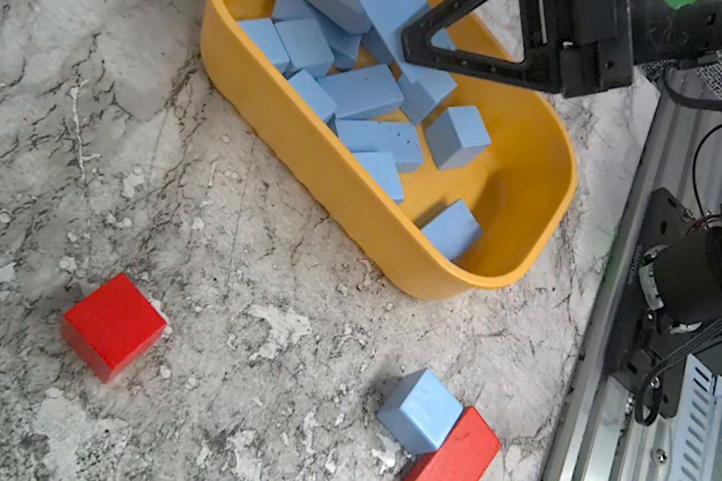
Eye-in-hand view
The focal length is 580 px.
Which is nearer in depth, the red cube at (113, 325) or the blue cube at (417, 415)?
red cube
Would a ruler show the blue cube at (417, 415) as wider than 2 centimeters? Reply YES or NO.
YES
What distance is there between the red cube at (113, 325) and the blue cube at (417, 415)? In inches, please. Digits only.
5.9
